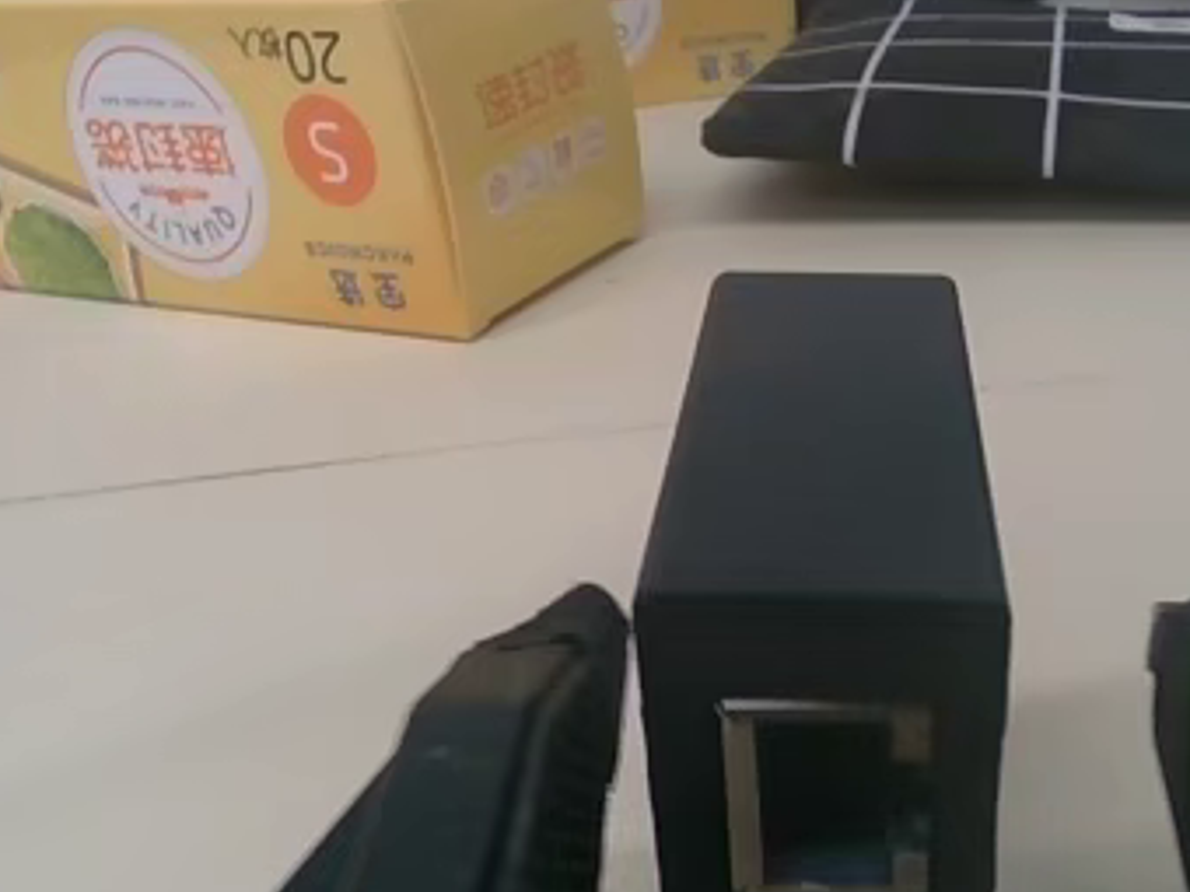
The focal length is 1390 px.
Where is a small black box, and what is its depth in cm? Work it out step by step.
Location: (824, 589)
Edge pixels: (649, 767), (995, 767)
Span in the image = 995 - 649 = 346 px
Real span ≈ 2.1 cm
Depth = focal length * real span / span in the image = 1390 * 2.1 / 346 = 8.4 cm
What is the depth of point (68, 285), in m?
0.306
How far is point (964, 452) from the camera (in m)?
0.096
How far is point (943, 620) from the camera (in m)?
0.079
